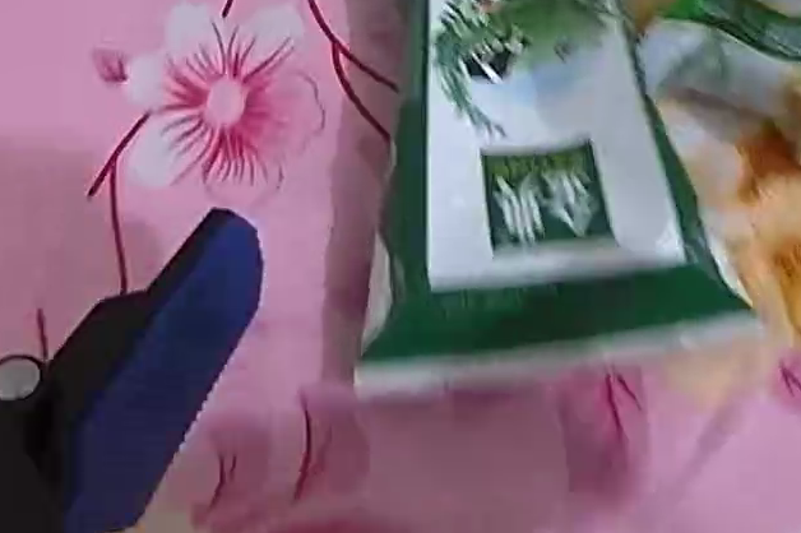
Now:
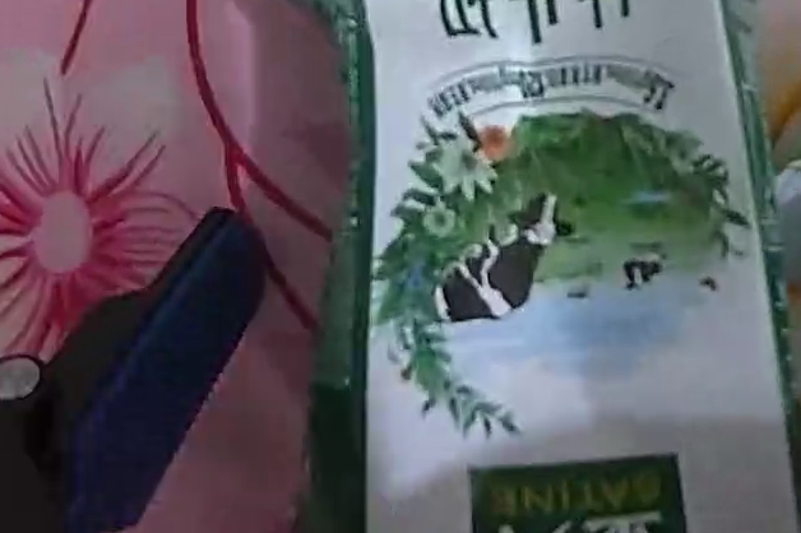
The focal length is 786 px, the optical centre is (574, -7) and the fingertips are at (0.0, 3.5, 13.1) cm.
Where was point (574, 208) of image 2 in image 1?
[528, 31]
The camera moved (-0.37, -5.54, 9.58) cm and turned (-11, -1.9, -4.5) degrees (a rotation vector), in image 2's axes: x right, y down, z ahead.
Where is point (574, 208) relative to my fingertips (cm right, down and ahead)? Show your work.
Match in image 1: (528, 31)
Lens distortion: small
Corrected for the turn = (528, 31) rotated by (11, 1.9, 4.5) degrees = (557, -123)
Shift in y = -123 - 208 = -331 px
Pixels from centre = -123 - (-7) = -116 px
Depth = (focal length × move down - pixels from centre × move ahead) / shift = (786 × (-5.54) - (-116) × 9.58) / (-331) = (-4354.44 - (-1111.28)) / (-331) = -3243.16 / (-331) = 9.8 cm
Right of the camera = (x - centre x) × depth / focal length = (574 - 574) × 9.8 / 786 = 0.0 cm
Down from the camera = (y - centre y) × depth / focal length = (208 - (-7)) × 9.8 / 786 = 2.7 cm
Offset = (right, down, depth) - fingertips = (0.0, 2.7, 9.8) - (0.0, 3.5, 13.1) = (0.0, -0.8, -3.3) cm
Between the fingers? maybe
